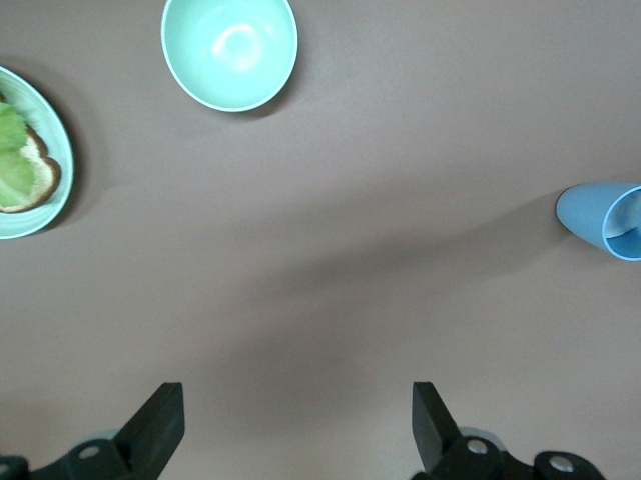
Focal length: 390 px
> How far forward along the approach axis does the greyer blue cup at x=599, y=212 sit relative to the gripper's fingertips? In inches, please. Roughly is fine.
Counting only the direction the gripper points, the greyer blue cup at x=599, y=212 is ahead of the jaw tips by 10 inches.
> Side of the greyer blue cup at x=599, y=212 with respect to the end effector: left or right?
Measured against the claw, the greyer blue cup at x=599, y=212 lies right.
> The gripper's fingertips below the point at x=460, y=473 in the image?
No.
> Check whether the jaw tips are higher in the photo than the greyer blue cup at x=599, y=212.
No.
